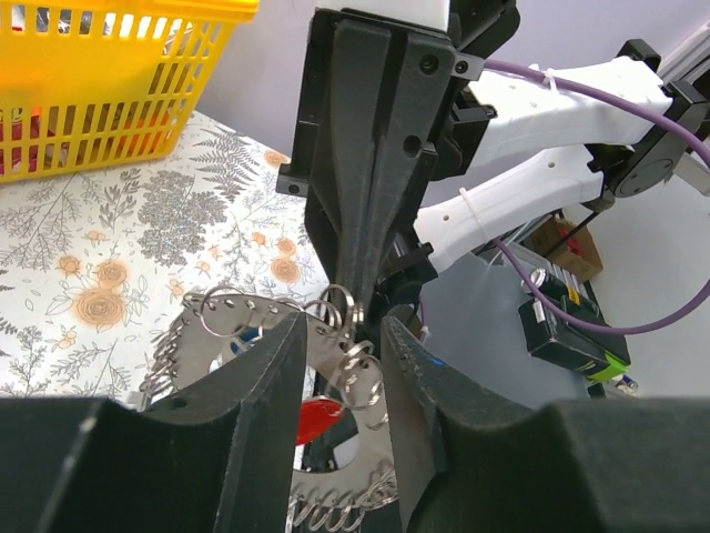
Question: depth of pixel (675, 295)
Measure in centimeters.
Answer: Looks like 215.0 cm.

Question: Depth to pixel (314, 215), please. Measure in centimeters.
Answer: About 22.8 cm.

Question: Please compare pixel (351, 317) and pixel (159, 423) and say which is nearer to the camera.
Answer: Pixel (159, 423) is in front.

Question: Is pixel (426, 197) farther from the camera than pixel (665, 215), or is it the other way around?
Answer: The more distant is pixel (665, 215).

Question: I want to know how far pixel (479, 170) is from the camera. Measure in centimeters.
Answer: Roughly 75.2 cm.

